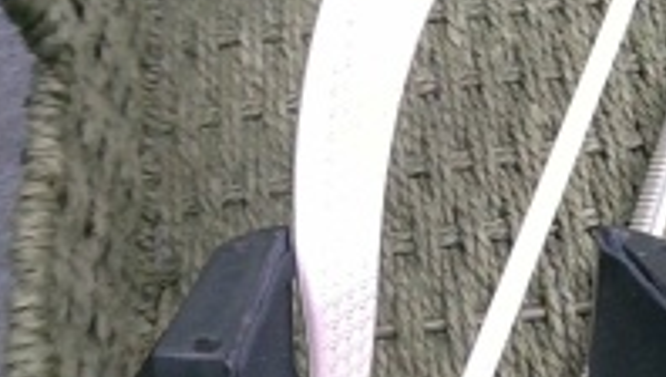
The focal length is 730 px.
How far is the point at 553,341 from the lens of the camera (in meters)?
0.188

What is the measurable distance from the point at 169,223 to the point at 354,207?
0.412 feet

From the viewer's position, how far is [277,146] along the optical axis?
217 millimetres

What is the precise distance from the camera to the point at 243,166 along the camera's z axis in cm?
21.4

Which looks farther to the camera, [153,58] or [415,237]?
[153,58]

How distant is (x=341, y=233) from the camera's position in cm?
9.2

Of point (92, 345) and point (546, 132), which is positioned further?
point (546, 132)

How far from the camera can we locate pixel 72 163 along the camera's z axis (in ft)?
0.490

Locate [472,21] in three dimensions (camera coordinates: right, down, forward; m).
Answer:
(0.044, -0.052, 0.234)

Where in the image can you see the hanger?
(398, 106)

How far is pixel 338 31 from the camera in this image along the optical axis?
0.294 ft

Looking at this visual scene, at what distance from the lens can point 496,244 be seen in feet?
0.656

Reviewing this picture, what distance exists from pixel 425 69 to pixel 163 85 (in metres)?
0.080

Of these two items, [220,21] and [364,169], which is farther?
[220,21]

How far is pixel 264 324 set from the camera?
8.1 cm

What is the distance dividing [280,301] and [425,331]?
0.109 m

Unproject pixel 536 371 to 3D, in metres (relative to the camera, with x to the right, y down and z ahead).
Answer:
(0.053, 0.048, 0.185)

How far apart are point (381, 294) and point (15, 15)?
10.9 centimetres
